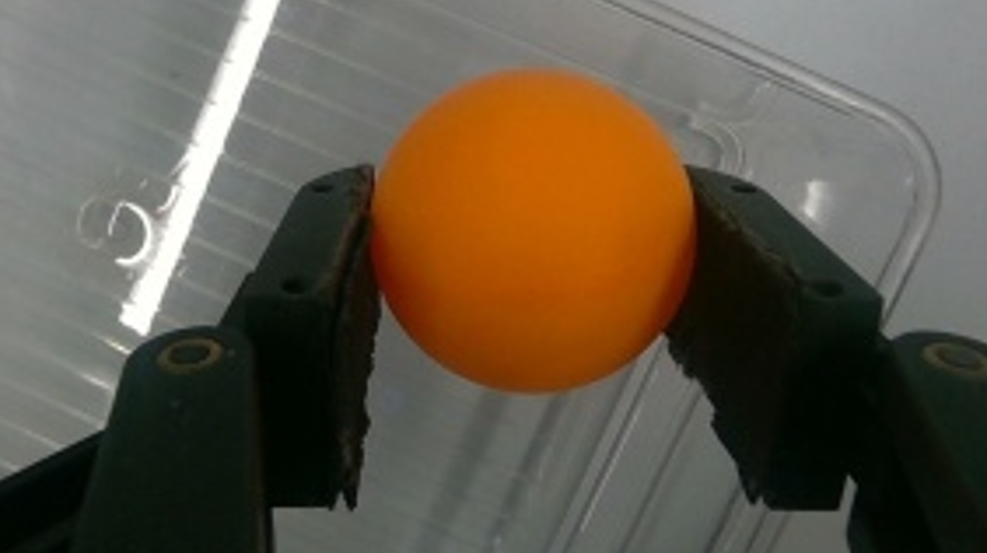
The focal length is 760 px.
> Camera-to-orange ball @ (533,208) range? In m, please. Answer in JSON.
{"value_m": 0.074}
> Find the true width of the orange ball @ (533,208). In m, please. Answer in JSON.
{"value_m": 0.033}
